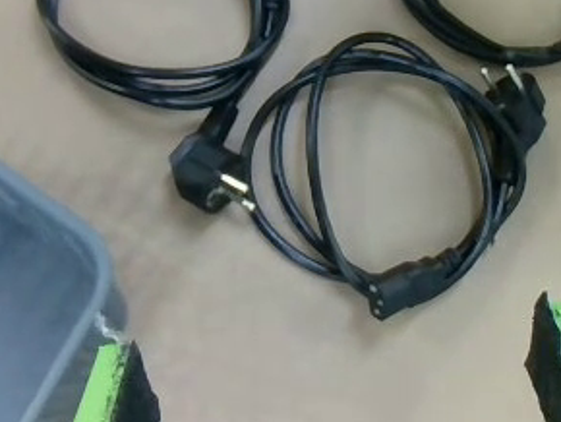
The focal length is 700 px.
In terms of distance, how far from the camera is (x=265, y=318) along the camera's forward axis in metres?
0.392

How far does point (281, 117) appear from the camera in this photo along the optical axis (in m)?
0.415

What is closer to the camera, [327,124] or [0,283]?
[0,283]

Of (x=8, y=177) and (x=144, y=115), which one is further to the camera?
(x=144, y=115)

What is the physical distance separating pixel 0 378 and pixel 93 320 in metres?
0.149

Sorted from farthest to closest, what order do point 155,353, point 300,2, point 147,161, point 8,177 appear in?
point 300,2 → point 147,161 → point 155,353 → point 8,177

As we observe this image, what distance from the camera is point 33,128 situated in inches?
16.09

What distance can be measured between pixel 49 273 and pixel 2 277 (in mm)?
29

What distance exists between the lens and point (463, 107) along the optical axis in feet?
1.350

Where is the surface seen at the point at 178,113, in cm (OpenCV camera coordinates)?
(-6.2, -5.8, 41.7)

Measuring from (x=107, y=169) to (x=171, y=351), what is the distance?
112 mm

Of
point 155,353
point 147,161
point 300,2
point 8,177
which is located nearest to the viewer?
point 8,177

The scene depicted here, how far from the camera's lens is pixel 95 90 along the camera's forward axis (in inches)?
16.42

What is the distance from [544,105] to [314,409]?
0.226 metres

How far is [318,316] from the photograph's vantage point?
0.394 meters

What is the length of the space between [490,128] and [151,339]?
0.233 meters

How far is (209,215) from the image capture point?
0.403 m

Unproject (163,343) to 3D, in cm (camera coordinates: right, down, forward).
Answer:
(-6.6, 7.4, 38.5)

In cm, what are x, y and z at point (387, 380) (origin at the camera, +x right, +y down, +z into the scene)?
(5.9, 9.6, 38.7)

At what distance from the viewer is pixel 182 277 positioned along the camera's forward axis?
0.394 meters

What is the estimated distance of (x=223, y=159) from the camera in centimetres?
38.4

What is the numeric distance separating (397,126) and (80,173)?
7.62 inches

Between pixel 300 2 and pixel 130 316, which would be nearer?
pixel 130 316
